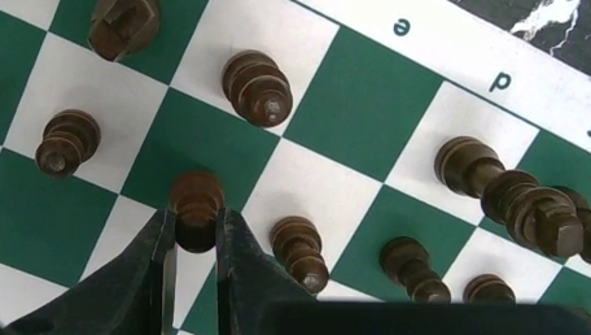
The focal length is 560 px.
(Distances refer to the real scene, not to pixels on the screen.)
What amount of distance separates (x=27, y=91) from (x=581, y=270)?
0.631 ft

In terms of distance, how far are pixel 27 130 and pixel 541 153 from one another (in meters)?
0.160

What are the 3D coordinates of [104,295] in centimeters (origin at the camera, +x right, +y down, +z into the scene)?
(-3.0, 2.0, 8.6)

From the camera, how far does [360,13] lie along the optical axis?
0.164 m

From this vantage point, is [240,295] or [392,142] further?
[392,142]

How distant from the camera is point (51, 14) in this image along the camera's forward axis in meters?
0.147

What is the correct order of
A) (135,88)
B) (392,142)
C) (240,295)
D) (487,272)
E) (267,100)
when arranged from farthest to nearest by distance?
(487,272) → (392,142) → (135,88) → (267,100) → (240,295)

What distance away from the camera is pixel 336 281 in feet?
0.629

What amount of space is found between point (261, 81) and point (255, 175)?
5.0 centimetres

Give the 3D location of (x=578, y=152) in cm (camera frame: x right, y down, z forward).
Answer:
(9.0, -0.5, 19.3)

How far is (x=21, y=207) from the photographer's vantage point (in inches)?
6.40

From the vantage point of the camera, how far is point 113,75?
15.6 centimetres

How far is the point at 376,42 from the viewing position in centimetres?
16.8

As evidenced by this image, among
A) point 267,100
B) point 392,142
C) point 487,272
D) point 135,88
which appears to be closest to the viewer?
point 267,100

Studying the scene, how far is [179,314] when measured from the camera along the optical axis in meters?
0.184

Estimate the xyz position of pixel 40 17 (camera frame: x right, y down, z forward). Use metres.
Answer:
(-0.070, -0.041, 0.147)

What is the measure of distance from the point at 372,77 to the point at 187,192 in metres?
0.065

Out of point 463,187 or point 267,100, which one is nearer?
point 267,100

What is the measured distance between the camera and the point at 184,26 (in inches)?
6.12

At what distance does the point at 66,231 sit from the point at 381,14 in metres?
0.115

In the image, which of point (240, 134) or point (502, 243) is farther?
point (502, 243)

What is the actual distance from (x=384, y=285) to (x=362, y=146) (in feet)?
0.165

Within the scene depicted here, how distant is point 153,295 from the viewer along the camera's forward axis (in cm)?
10.5
